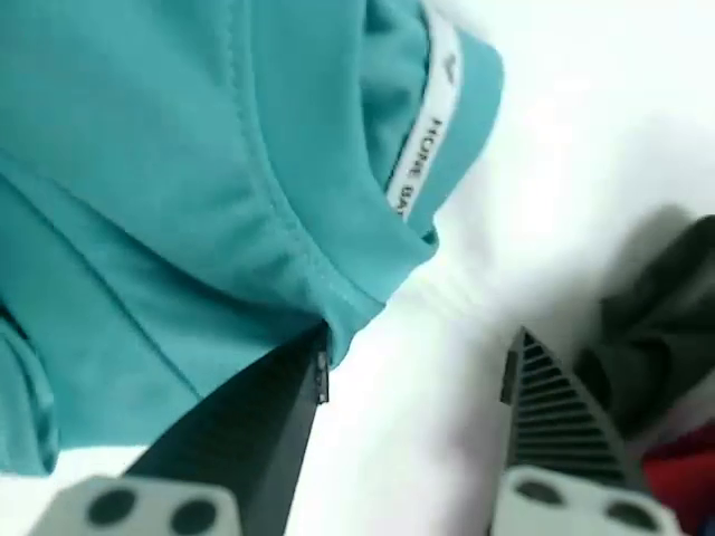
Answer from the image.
> farther from camera: point x=687, y=199 than point x=542, y=438?
Yes.
> Based on this photo, what's the distance between the dark garment at x=660, y=325 and point x=327, y=299 in mm?
87 mm.
> distance from camera to point x=327, y=299 in mm?
126 mm.
> what is distance of the dark garment at x=660, y=325 to the camera
Answer in mm.
132 mm.
> Depth of point x=438, y=58 from the viewer in mm?
108 mm.
